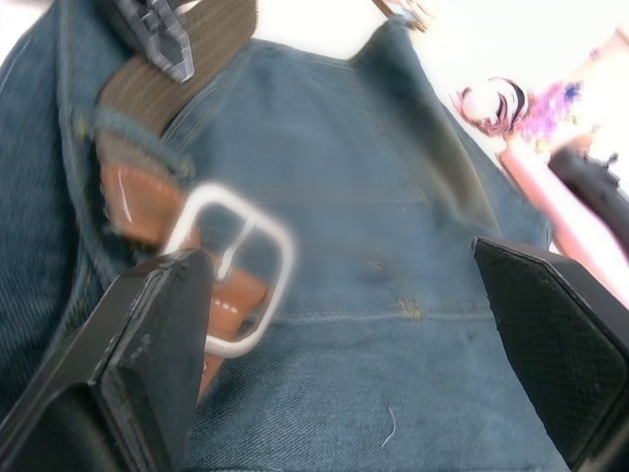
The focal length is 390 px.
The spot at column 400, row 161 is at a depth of 31.7 centimeters.
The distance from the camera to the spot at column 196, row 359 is 8.4 centimeters.
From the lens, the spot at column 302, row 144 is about 25.5 centimeters away.
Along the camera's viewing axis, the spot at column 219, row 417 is 12.4 centimeters out.
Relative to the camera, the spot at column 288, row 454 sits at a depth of 13.0 centimeters.
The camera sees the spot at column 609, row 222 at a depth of 43.7 centimeters.
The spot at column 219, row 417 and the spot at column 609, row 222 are 48.9 centimeters apart.
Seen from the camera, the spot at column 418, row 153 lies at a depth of 33.2 centimeters.
